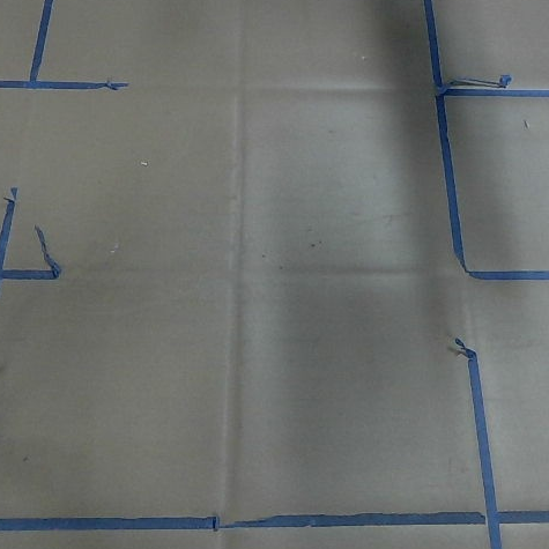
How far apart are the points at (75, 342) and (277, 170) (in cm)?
28.4
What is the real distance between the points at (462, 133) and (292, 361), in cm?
33.9
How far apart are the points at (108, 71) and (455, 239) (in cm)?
46.0
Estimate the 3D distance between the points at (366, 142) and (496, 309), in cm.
23.8
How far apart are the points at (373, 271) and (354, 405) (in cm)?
14.2
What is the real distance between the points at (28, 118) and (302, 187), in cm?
33.1
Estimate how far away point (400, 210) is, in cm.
90.1
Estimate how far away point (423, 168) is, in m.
0.93
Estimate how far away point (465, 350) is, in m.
0.82
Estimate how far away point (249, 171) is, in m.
0.92
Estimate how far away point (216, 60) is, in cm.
99.2
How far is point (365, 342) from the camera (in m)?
0.83
